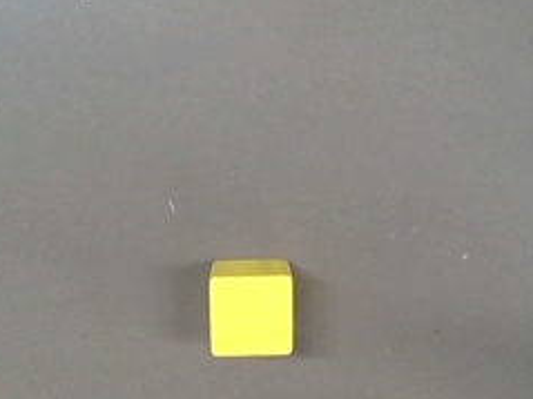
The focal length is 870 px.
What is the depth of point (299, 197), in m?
0.554
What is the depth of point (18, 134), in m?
0.557
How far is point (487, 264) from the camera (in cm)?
55.4
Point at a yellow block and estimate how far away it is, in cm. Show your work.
Position in the image: (250, 293)
Edge pixels: (210, 307), (293, 307)
Apparent size = 293 - 210 = 83 px
Real size ≈ 5.0 cm
Depth = focal length · real size / apparent size = 870 · 5.0 / 83 = 52.4 cm
